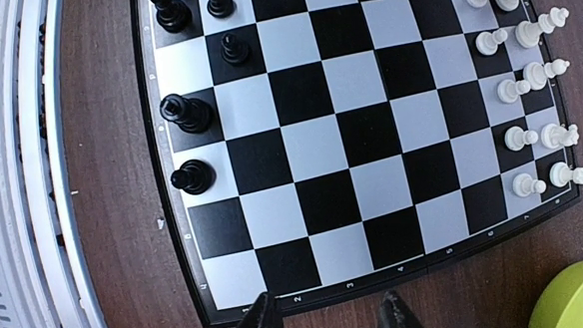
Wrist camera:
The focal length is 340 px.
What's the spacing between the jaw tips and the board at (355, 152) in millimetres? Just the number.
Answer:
106
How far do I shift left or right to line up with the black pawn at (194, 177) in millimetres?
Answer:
68 to the left
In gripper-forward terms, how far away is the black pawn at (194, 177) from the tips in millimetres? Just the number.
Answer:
74
